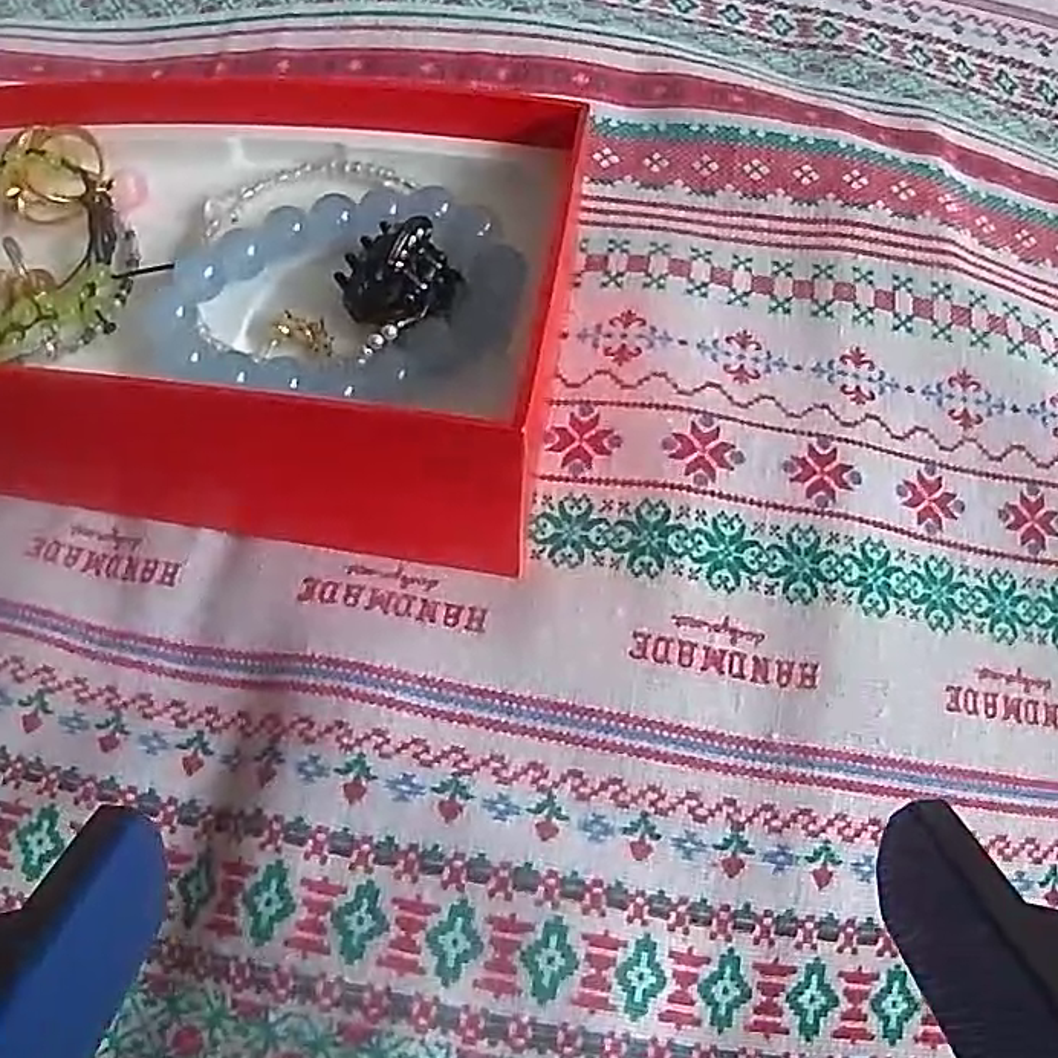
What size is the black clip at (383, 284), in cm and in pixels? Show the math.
Actual size: about 2.4 cm
Edges: (342, 306), (447, 253)
Size in pixels = sqrt((447 - 342)^2 + (306 - 253)^2) = 118 px
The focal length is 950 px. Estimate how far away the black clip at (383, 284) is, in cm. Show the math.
Depth = focal length * actual size / size in pixels = 950 * 2.4 / 118 = 19.3 cm
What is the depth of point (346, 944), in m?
0.165
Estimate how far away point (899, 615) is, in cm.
19.8
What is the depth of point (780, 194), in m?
0.249
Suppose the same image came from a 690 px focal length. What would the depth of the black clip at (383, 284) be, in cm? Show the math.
Depth = focal length * actual size / size in pixels = 690 * 2.4 / 118 = 14.0 cm
